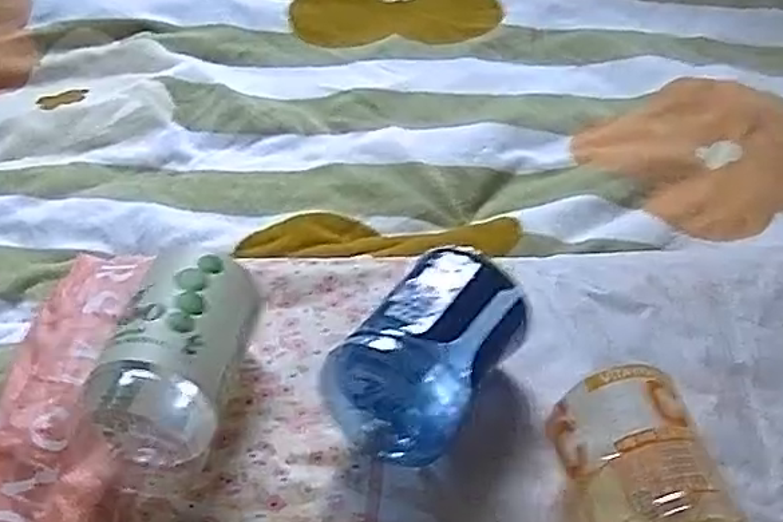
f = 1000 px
(1) When the green-dotted cup located at (x=173, y=352) is moved to the yellow cup located at (x=648, y=486), does it go right or left in the photo?
Solution: Right.
(2) Does the width of the blue cup located at (x=427, y=355) exceed 10 cm?
Solution: No.
(3) which way does the blue cup located at (x=427, y=355) need to move to get to the green-dotted cup located at (x=173, y=352)? left or right?
Solution: Left.
(4) Picture-wise, is the green-dotted cup located at (x=173, y=352) up or down from the yellow cup located at (x=648, y=486)?
Solution: Up.
(5) Does the green-dotted cup located at (x=173, y=352) exceed the width that fits between gripper fingers opened to 10 cm?
Solution: No.
